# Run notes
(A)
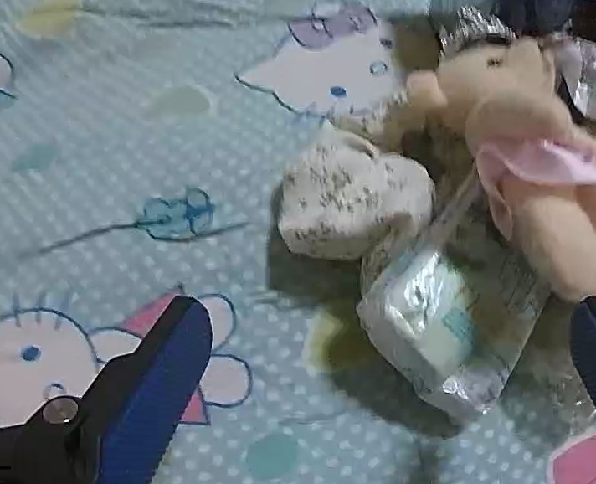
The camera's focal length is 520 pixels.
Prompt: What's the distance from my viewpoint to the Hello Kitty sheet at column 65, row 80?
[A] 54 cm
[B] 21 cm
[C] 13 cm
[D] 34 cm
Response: B

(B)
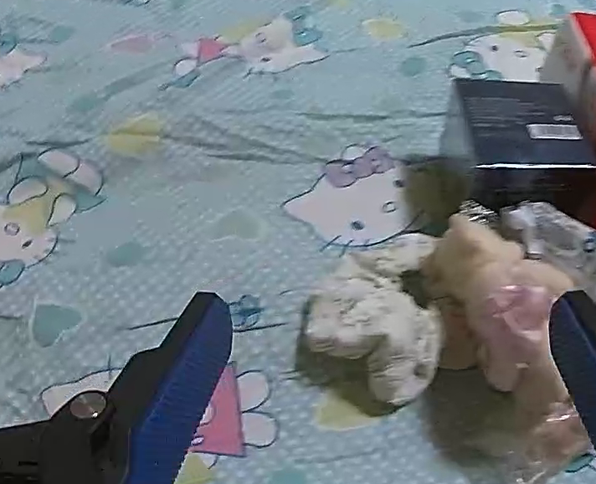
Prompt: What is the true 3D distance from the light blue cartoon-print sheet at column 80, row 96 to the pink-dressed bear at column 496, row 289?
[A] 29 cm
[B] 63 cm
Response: A

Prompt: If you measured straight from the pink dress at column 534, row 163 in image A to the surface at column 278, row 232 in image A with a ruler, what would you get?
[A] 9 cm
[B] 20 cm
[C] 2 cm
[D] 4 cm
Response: A

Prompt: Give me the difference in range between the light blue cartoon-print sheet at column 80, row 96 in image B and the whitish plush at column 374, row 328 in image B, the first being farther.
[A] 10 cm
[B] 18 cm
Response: A

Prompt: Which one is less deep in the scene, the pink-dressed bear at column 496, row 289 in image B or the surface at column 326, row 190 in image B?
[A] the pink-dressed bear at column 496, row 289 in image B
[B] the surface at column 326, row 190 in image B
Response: A

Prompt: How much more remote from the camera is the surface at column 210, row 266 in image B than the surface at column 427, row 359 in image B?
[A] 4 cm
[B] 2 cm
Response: A

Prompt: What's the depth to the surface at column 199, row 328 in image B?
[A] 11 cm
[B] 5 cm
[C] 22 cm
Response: A

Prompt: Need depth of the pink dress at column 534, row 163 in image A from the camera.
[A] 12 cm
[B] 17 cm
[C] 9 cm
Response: A

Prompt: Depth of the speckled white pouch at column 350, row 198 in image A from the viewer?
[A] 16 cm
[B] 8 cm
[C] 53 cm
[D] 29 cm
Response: A

